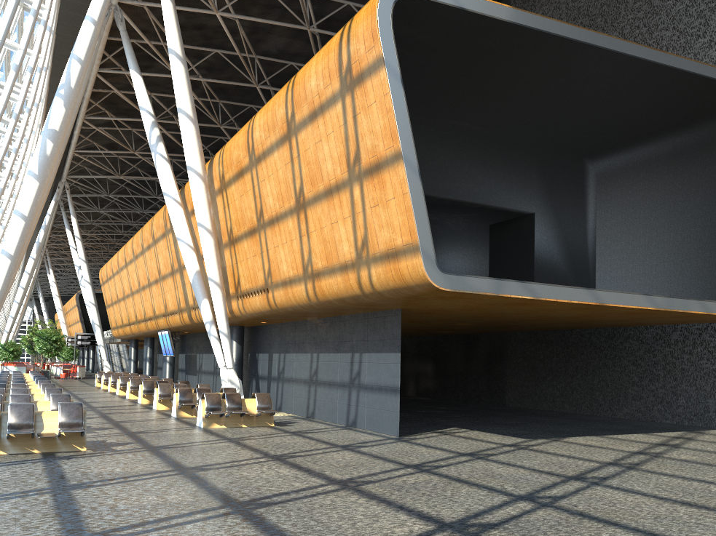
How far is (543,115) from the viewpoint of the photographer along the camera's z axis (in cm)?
1788

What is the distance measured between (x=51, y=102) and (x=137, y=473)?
1099 inches

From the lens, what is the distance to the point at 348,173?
12922mm

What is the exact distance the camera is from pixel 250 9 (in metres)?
30.3

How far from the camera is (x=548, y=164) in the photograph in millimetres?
21066

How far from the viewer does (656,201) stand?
19.9 metres

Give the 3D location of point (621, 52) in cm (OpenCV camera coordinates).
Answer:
(564, -460, 1427)

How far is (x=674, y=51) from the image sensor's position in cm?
2177

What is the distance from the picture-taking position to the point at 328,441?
13.6m

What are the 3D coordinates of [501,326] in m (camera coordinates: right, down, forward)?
(4.83, 1.99, 21.50)

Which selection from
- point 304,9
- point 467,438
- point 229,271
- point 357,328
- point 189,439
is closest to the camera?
point 189,439

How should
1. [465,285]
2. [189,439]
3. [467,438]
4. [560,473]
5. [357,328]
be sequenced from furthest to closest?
[357,328], [467,438], [189,439], [465,285], [560,473]

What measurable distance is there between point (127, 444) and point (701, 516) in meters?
10.1

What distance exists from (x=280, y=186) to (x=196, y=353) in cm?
1826

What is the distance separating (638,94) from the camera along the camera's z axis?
16563 mm

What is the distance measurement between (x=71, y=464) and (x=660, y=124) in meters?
17.5

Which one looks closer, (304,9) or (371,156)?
(371,156)

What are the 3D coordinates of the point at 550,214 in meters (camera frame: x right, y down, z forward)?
(6.17, -1.71, 20.87)

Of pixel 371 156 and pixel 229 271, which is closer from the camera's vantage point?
pixel 371 156

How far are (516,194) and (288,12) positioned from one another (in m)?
16.3

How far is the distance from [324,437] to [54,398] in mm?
6144

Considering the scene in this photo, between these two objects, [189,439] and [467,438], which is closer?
[189,439]

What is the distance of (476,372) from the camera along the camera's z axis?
2891 centimetres
